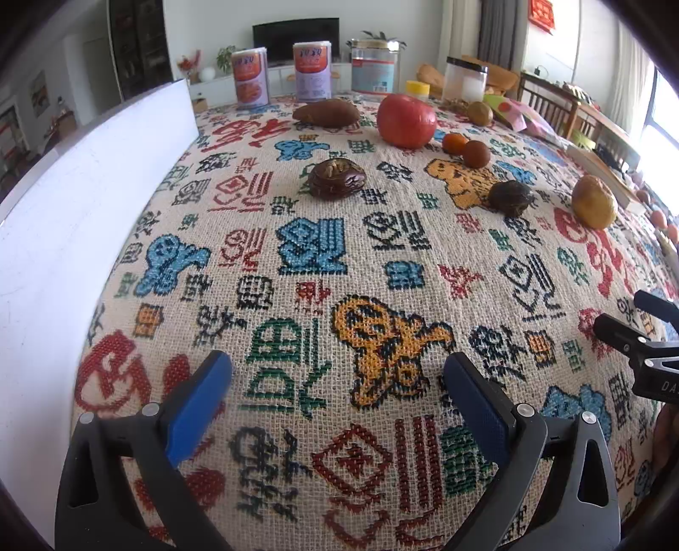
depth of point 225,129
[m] About 0.317 meters.
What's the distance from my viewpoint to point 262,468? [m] Around 0.084 meters.
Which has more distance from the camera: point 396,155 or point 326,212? I think point 396,155.
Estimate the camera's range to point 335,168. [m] Approximately 0.176 meters.
